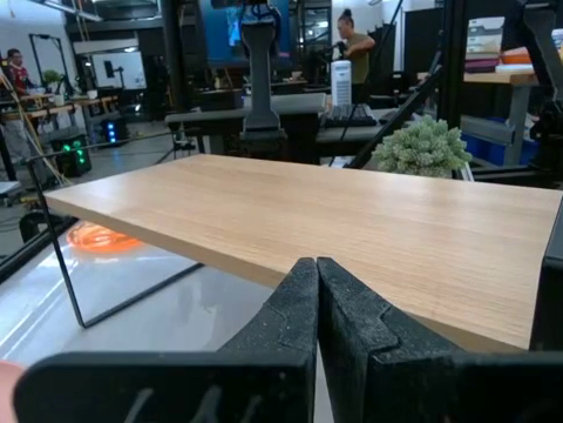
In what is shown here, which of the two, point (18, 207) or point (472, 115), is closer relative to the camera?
point (472, 115)

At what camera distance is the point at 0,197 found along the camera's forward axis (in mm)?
3491

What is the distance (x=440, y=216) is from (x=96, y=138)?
4.864 metres

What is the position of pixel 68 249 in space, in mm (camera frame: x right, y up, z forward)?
(-330, -59, 585)

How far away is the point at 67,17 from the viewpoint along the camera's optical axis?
4.053 m

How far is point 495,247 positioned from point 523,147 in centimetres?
253.9

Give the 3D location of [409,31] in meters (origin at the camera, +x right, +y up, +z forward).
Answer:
(1.062, 1.488, 3.135)

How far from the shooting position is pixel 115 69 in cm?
421.1

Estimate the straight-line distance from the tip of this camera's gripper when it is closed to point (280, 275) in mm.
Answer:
74

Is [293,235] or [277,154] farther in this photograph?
[277,154]

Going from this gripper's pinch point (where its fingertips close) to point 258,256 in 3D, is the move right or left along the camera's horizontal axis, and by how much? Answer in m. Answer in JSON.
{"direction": "left", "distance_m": 0.022}

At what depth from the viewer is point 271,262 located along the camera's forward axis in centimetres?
19.1

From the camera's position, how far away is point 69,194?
0.343 m

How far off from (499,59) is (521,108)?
420 millimetres

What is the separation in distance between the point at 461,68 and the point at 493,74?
183.4 centimetres

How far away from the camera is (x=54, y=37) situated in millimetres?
3999

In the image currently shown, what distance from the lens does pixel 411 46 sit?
314.6 cm

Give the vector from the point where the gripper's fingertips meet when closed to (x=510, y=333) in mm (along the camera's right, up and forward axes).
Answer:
(69, -22, 21)

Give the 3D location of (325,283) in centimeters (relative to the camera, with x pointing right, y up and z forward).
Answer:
(1.0, -1.7, 8.8)

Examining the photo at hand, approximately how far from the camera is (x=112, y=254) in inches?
22.18

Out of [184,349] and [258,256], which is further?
[184,349]

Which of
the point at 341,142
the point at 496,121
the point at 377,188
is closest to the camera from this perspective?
the point at 377,188

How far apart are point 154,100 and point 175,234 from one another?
4514 mm

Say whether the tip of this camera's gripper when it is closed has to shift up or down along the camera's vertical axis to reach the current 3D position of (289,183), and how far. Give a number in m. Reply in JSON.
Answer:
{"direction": "up", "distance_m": 0.044}

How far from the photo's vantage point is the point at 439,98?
705mm

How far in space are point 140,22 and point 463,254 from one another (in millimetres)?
4756

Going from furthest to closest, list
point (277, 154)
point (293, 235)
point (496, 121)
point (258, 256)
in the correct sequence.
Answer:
point (496, 121) → point (277, 154) → point (293, 235) → point (258, 256)
